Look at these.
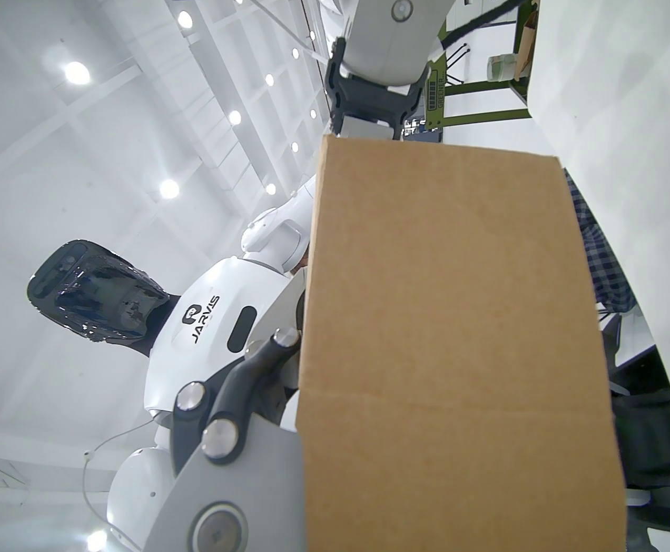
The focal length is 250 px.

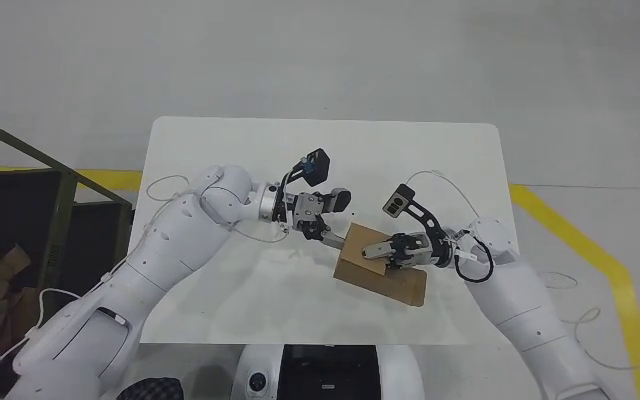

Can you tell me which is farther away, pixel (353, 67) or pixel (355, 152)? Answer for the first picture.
pixel (353, 67)
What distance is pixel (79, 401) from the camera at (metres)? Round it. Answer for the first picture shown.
2.9 meters
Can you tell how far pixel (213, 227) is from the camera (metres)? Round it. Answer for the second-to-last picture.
4.5 meters
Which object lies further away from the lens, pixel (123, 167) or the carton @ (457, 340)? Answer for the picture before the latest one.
pixel (123, 167)
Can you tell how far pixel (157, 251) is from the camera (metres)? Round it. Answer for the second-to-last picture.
3.7 meters
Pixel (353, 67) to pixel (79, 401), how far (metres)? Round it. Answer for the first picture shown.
4.6 meters
